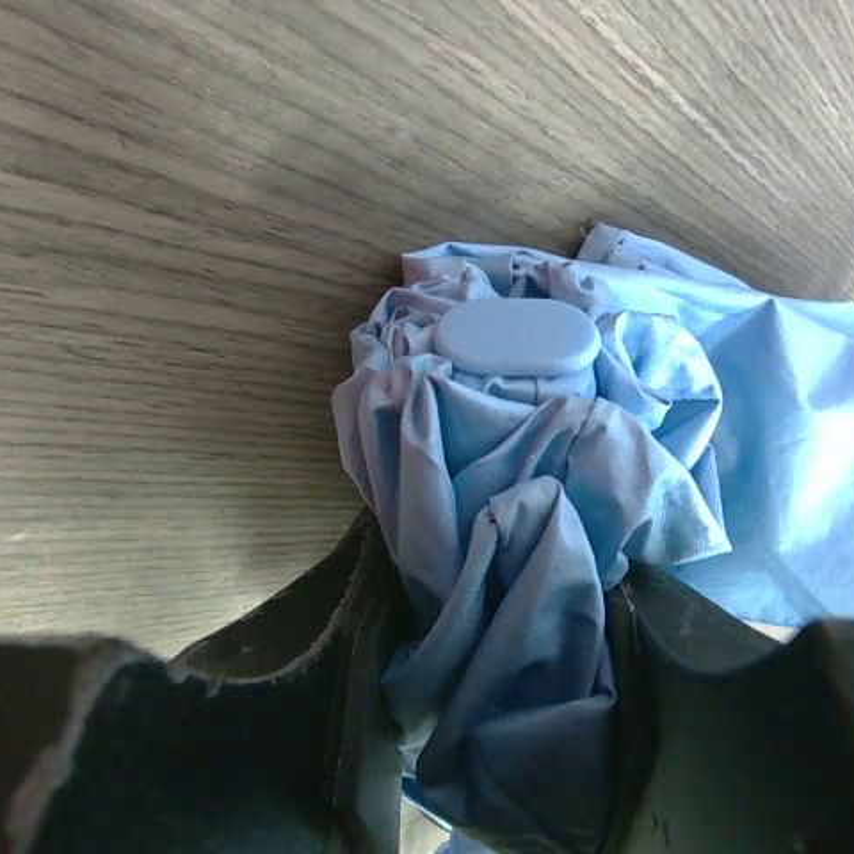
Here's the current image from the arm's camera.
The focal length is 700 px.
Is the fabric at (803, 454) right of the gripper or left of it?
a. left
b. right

b

